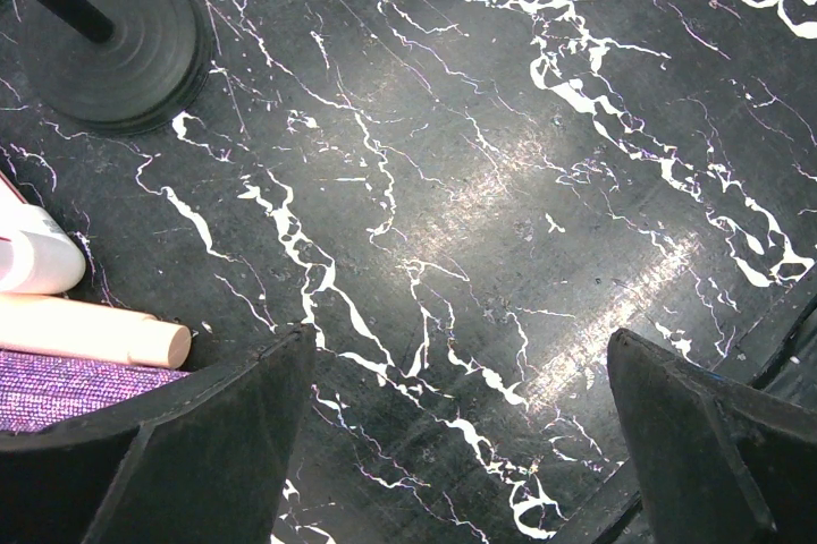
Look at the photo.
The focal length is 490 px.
[request] Does the right side of the frame lie nearer to the pink microphone near (86,329) than the left side does?
[reply] no
[request] If the arm reached for the image centre instead of the pink microphone near (86,329), which way would it be off from the pink microphone near (86,329), right or left?
[reply] right
